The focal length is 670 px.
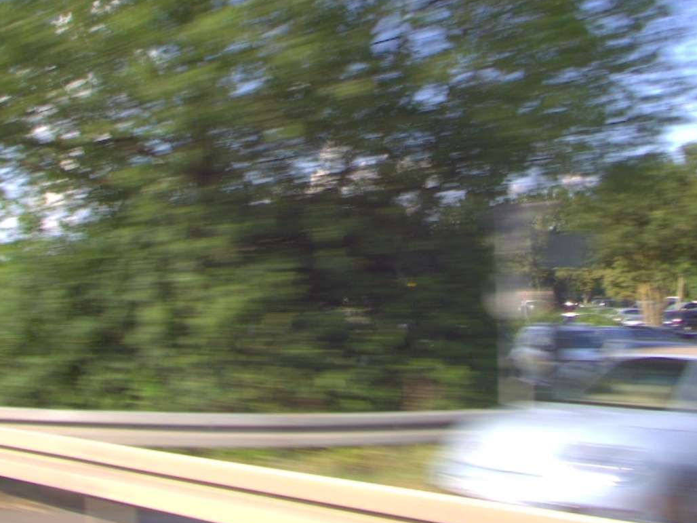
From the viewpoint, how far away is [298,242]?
29.6ft

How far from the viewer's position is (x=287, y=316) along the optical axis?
8.42 m

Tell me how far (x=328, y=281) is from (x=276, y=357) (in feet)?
3.88

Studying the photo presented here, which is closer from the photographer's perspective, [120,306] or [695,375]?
[695,375]

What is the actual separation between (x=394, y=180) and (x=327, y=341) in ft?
7.35

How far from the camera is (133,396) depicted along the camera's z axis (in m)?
8.71

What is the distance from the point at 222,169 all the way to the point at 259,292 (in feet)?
7.25

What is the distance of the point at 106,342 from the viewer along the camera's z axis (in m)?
8.30

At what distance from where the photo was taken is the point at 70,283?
8242 mm

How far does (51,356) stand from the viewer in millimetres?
8229

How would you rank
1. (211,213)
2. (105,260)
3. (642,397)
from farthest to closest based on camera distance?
(105,260)
(211,213)
(642,397)

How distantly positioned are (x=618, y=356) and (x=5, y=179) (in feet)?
42.4

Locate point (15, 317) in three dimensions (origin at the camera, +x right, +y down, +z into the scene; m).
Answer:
(-3.99, 0.65, 7.91)

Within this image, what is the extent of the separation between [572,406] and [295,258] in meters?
4.23

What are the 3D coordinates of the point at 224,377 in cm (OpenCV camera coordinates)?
(-152, 136, 804)

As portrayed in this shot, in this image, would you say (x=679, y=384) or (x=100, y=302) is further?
(x=100, y=302)

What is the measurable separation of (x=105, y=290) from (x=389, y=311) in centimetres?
366

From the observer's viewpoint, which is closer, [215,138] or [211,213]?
[211,213]

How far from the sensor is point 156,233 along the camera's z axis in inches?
319

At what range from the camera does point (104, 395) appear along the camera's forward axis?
8430 millimetres

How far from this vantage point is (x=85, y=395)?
8.31 m

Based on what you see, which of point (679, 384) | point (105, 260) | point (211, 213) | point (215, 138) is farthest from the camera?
point (105, 260)

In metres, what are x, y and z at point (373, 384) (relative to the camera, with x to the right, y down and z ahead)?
(0.33, 1.57, 8.70)
